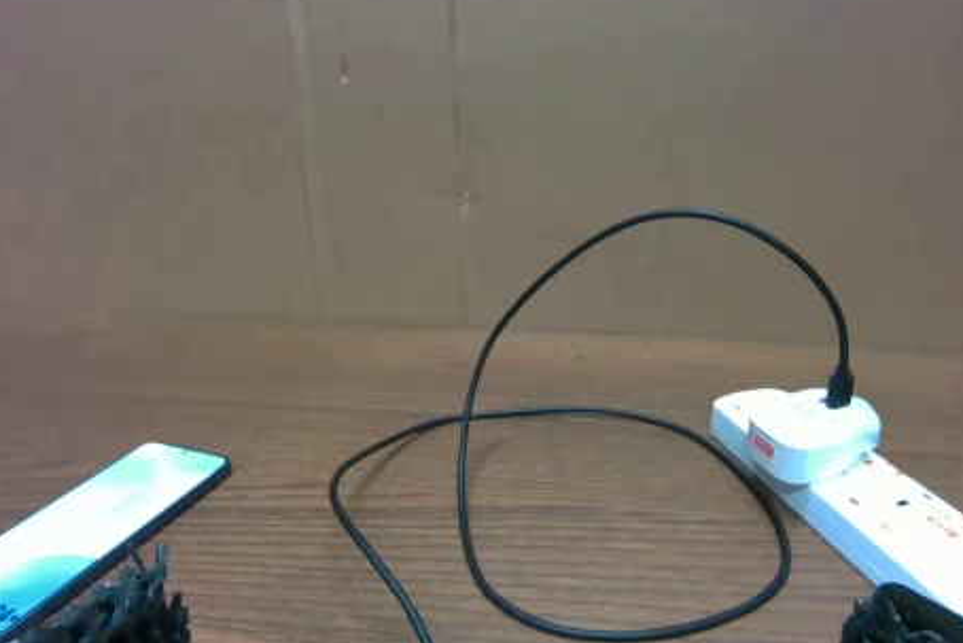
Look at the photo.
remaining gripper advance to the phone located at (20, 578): 19.8cm
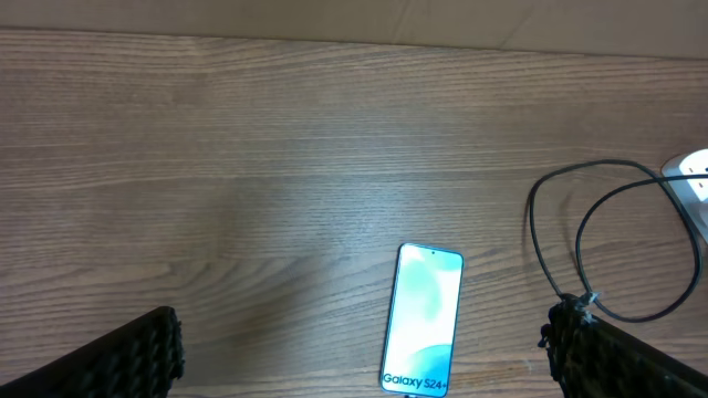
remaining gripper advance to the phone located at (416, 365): 19.6cm
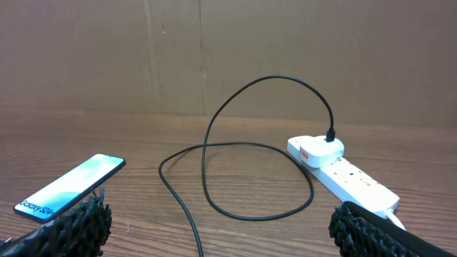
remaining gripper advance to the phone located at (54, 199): 19.8cm
